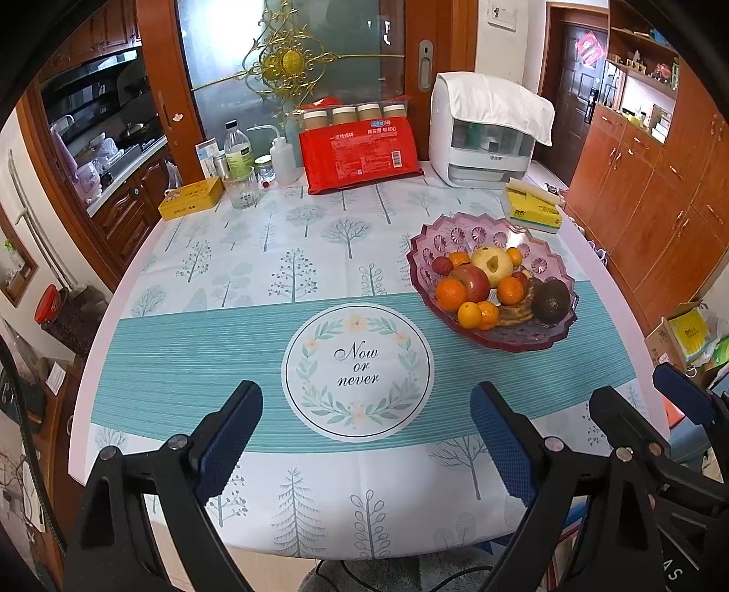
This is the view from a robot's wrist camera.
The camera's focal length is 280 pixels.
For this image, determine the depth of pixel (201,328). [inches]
roughly 16.1 in
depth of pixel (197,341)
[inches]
roughly 15.5 in
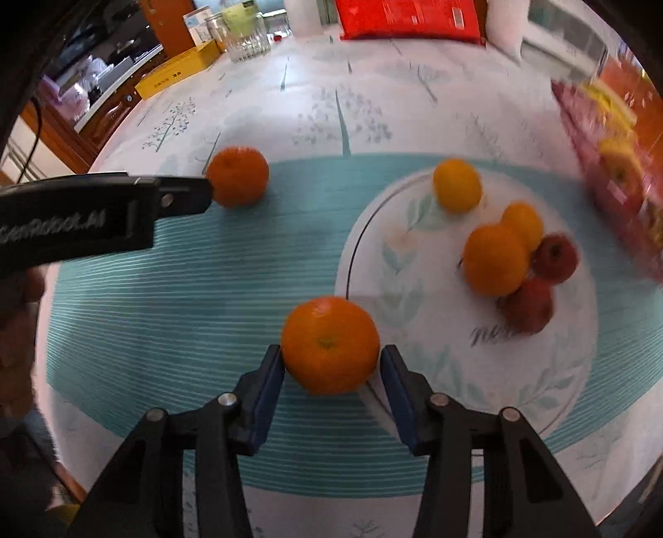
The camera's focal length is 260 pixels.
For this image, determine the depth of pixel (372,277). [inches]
roughly 5.6 in
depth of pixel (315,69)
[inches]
roughly 9.3 in
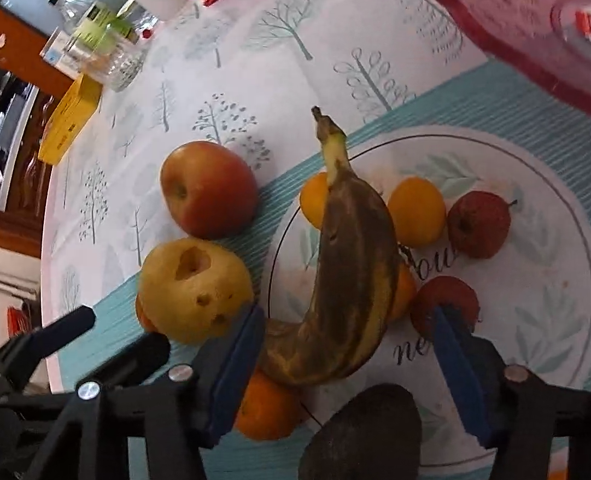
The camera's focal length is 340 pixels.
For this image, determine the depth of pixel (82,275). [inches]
roughly 14.4 in
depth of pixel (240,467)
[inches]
roughly 7.9 in
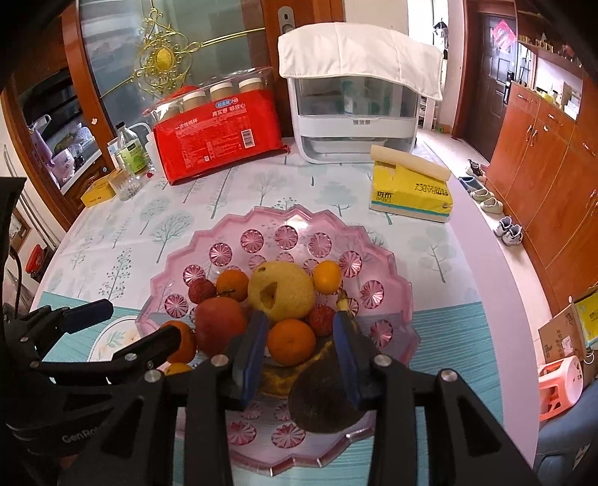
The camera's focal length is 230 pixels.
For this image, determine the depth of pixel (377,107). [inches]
roughly 13.5 in
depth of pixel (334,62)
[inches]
roughly 10.3 in
